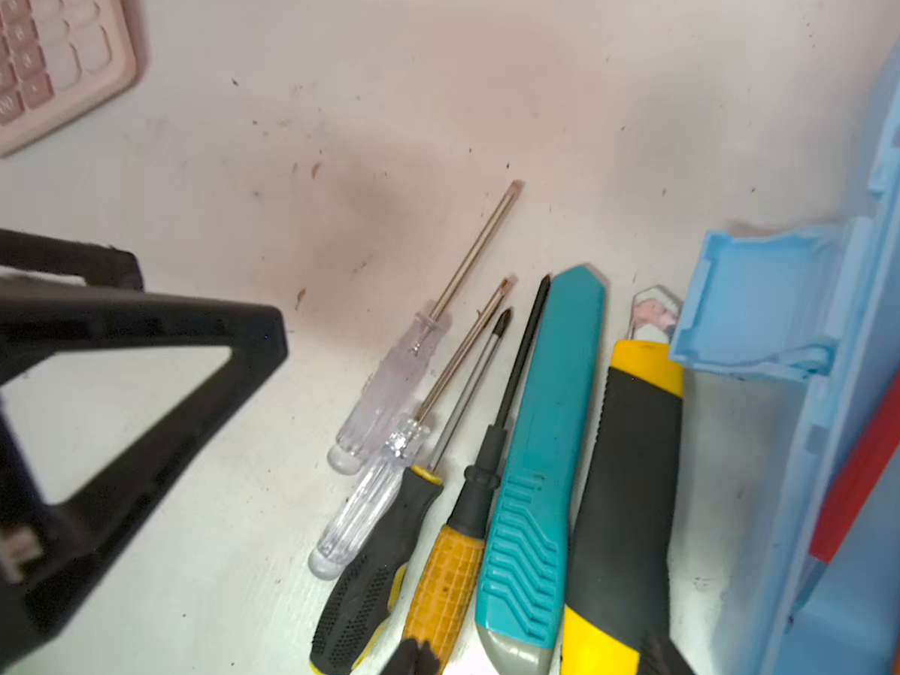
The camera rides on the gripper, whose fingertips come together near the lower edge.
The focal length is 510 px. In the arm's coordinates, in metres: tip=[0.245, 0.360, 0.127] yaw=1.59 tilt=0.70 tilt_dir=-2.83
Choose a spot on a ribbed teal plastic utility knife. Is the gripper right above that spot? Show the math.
Ribbed teal plastic utility knife: pixel (539, 473)
Spot straight below the gripper: (580, 572)
Error right in the picture ≈ -0.016 m
Error up in the picture ≈ 0.034 m
Picture right, in the arm's axes = (cos(yaw), sin(yaw)) = (cos(1.59), sin(1.59)) = (-0.019, 1.000)
Picture up, in the arm's axes = (-sin(yaw), cos(yaw)) = (-1.000, -0.019)
Move = error right * picture right + error up * picture up = -0.016 * (-0.019, 1.000) + 0.034 * (-1.000, -0.019) = (-0.034, -0.017) m
New position = tip + move = (0.245, 0.360) + (-0.034, -0.017) = (0.211, 0.343) m
Length of the move = sqrt((-0.034)^2 + (-0.017)^2) = 0.038 m
Lined up (within 0.02 m)? 0.038 >= 0.02, so no
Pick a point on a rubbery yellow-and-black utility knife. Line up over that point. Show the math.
Rubbery yellow-and-black utility knife: pixel (628, 511)
Spot straight below the gripper: (580, 572)
Error right in the picture ≈ 0.018 m
Error up in the picture ≈ 0.021 m
Picture right, in the arm's axes = (cos(yaw), sin(yaw)) = (cos(1.59), sin(1.59)) = (-0.019, 1.000)
Picture up, in the arm's axes = (-sin(yaw), cos(yaw)) = (-1.000, -0.019)
Move = error right * picture right + error up * picture up = 0.018 * (-0.019, 1.000) + 0.021 * (-1.000, -0.019) = (-0.021, 0.018) m
New position = tip + move = (0.245, 0.360) + (-0.021, 0.018) = (0.224, 0.378) m
Length of the move = sqrt((-0.021)^2 + 0.018^2) = 0.028 m
Lined up before moving (within 0.02 m)? 0.028 >= 0.02, so no
